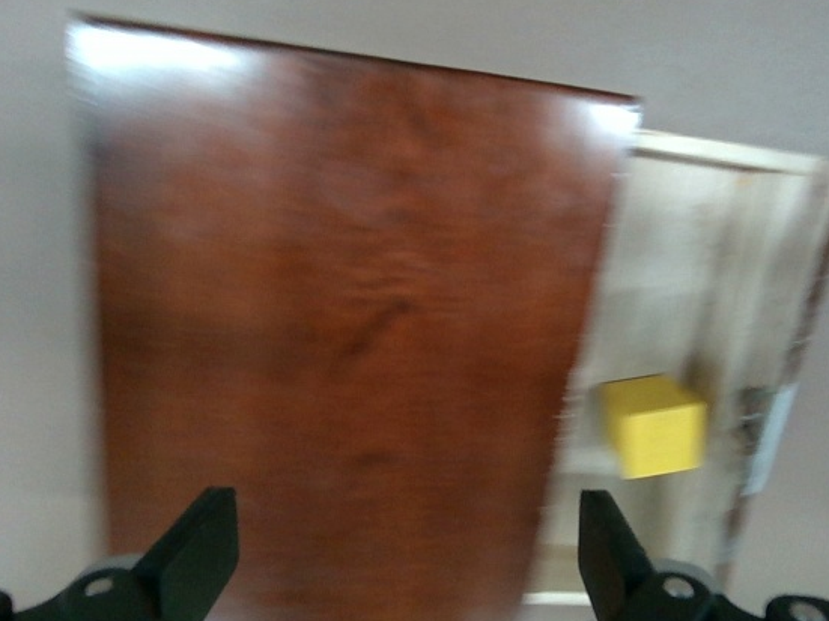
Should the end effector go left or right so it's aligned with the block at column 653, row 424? Right, judging by the image.
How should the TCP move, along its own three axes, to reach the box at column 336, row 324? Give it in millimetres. The fingertips will meet the box at column 336, row 324 after a gripper-frame move of 45 millimetres left, 38 millimetres up and 137 millimetres forward.
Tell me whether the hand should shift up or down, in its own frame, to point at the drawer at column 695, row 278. The gripper should go up.
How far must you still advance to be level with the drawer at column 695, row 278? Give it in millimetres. Around 369 millimetres forward.
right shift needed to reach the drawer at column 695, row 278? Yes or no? yes
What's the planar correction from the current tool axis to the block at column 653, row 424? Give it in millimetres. It's 156 millimetres right and 46 millimetres down in the gripper's frame.
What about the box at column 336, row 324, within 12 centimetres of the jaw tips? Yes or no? no
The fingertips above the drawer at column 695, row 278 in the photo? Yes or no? No.
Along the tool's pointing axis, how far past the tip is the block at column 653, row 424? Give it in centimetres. About 23.7 centimetres.
